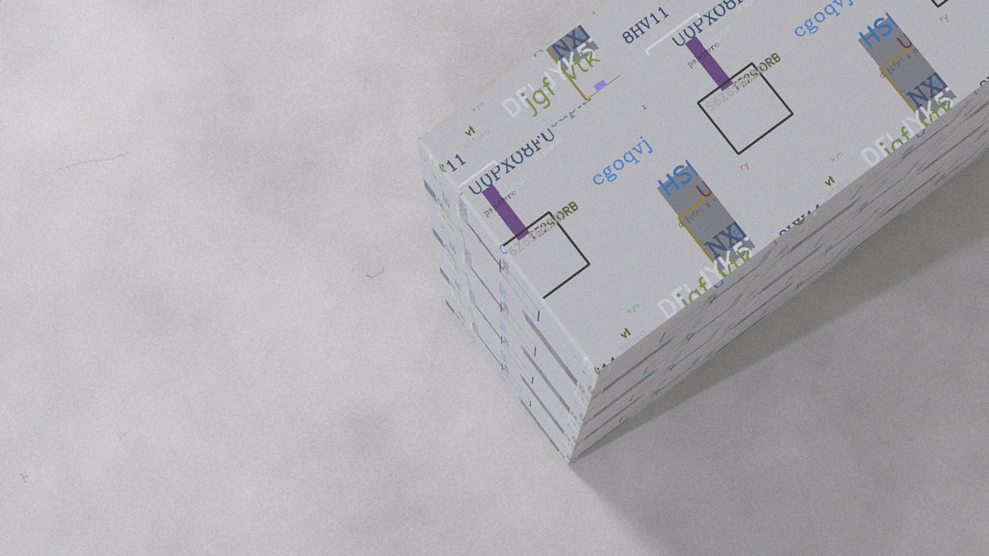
am i right that the surface at (x=864, y=220) is further from camera than the surface at (x=883, y=466) -> no
How much farther than the surface at (x=706, y=61) is the surface at (x=744, y=311) from the camera? Give it in centimeters. -> 10.7 cm
Could you check if the surface at (x=634, y=397) is closer to the camera than 120 cm? -> yes
How far is it from the surface at (x=658, y=372) over to the surface at (x=744, y=311)? Give it in centimeters. -> 3.2 cm
how far away is the surface at (x=848, y=248) from the surface at (x=706, y=61)
Give it in centimeters. -> 17.8 cm
Between the surface at (x=864, y=220) and the surface at (x=634, y=397), how far is it? Give it in centimeters. -> 7.4 cm
Camera distance of the surface at (x=658, y=372)? Give it in centimeters. -> 48.8 cm
What depth does the camera see the surface at (x=848, y=248) at? Give it in centimeters. -> 56.1 cm
